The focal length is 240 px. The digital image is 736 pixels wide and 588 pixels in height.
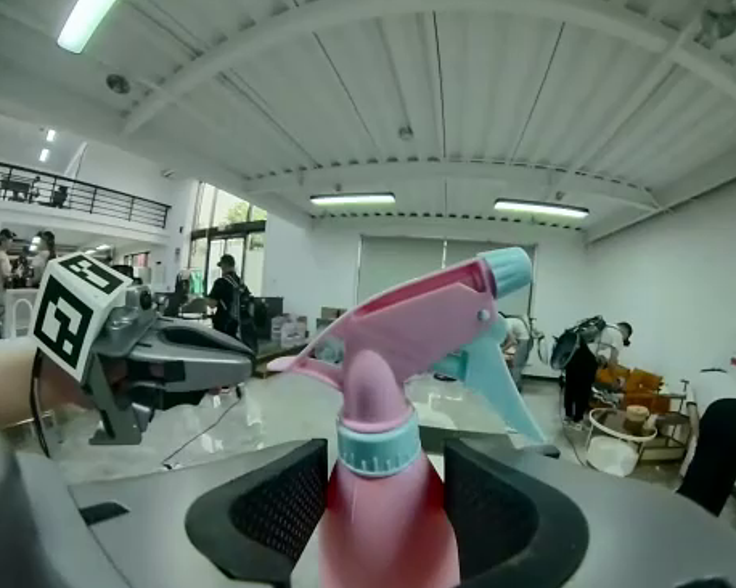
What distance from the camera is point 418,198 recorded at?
3.695 metres

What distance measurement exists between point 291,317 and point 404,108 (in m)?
4.025

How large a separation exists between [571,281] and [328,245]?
4.784 metres

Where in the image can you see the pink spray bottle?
(391, 439)

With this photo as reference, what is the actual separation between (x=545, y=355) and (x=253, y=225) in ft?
22.284

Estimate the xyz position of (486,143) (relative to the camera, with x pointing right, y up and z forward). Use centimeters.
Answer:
(112.1, 151.5, 205.4)

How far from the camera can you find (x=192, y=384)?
0.597 ft

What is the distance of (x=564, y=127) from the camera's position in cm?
147.9

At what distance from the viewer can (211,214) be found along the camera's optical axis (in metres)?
6.433

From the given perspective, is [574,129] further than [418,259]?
No

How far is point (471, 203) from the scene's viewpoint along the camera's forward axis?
3.535 metres

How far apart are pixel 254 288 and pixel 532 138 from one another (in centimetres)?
604.1

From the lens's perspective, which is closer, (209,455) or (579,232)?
(209,455)

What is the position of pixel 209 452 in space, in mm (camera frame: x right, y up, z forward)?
(-1280, -1200, 1522)

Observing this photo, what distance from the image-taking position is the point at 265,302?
464.6 centimetres

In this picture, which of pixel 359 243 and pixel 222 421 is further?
pixel 359 243

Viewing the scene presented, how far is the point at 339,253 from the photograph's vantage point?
494.9 centimetres

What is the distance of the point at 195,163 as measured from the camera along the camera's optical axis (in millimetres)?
2547
